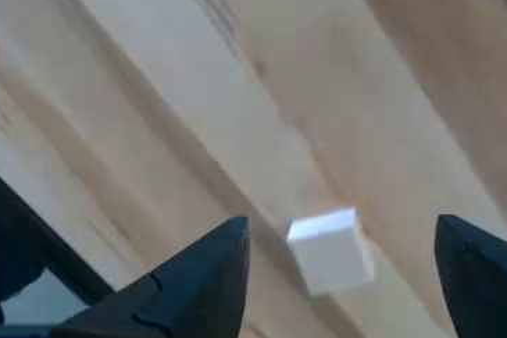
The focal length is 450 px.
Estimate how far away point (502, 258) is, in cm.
8.1
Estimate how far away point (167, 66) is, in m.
0.181
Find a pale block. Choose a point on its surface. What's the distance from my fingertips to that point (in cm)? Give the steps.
Where the fingertips would meet: pixel (348, 234), depth ≈ 10.9 cm
Pale block: pixel (329, 251), depth ≈ 20.9 cm
Forward = object depth - fingertip depth = 20.9 - 10.9 = 10.0 cm
Right of the fingertips ≈ 0.1 cm
Down from the fingertips ≈ 2.5 cm
Distance = √(forward² + right² + down²) = √(10.0² + 0.1² + 2.5²) = 10.3 cm
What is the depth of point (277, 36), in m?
0.171
